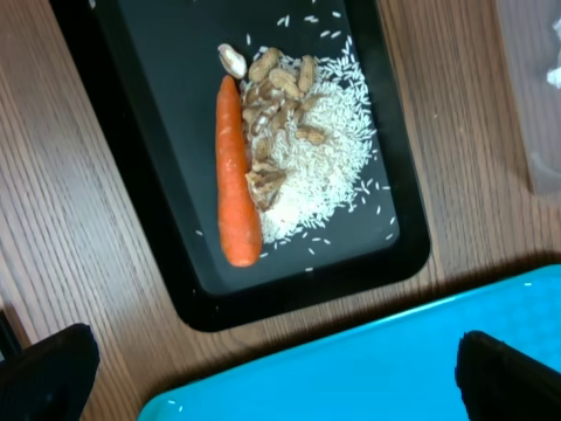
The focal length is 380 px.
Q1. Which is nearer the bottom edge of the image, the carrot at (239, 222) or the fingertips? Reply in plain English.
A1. The fingertips are closer to the bottom edge than the carrot at (239, 222).

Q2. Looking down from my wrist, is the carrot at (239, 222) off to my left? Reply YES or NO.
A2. YES.

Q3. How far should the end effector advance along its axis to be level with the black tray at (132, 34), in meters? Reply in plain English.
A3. The axial distance from the jaws to the black tray at (132, 34) is 0.223m.

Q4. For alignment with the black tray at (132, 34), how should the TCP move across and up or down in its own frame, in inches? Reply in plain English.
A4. The in-plane displacement from the gripper axis to the black tray at (132, 34) amounts to 4.1in to the left and 2.6in up.

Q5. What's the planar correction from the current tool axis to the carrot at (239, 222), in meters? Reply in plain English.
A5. Aligning the claw with the carrot at (239, 222) in the gripper's frame takes 0.028m to the left and 0.053m down.

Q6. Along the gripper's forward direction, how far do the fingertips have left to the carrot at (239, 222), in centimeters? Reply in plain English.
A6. The forward distance from the fingertips along the approach axis to the carrot at (239, 222) is 16.6cm.

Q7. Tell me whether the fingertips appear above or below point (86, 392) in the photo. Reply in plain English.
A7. The fingertips appear above point (86, 392) in the photo.

